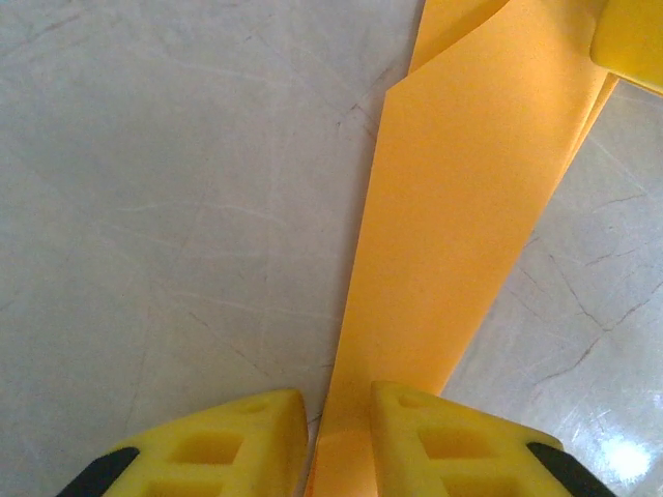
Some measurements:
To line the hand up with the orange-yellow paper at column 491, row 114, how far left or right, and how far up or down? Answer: 38mm right; 60mm up
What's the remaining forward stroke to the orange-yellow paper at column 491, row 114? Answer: 30mm
